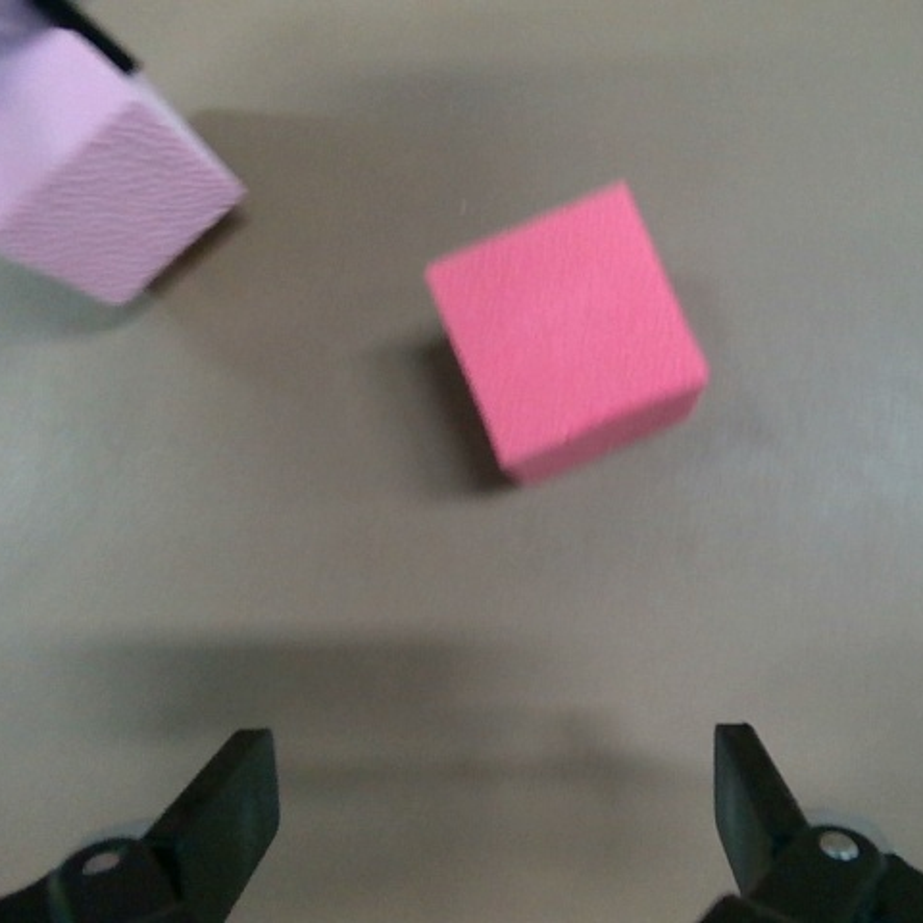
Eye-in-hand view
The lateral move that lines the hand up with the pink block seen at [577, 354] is 0.019 meters to the right.
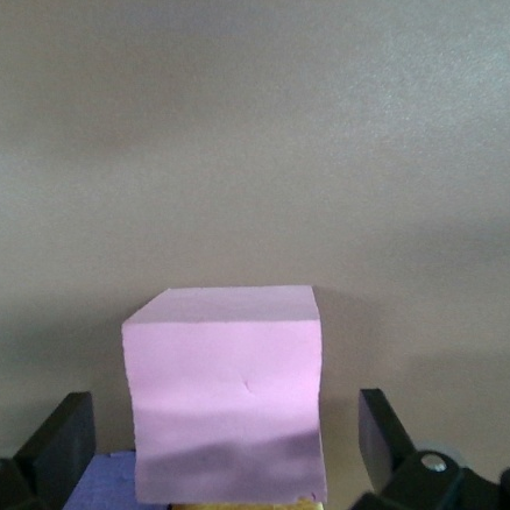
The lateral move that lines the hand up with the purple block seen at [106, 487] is 0.055 meters to the left.
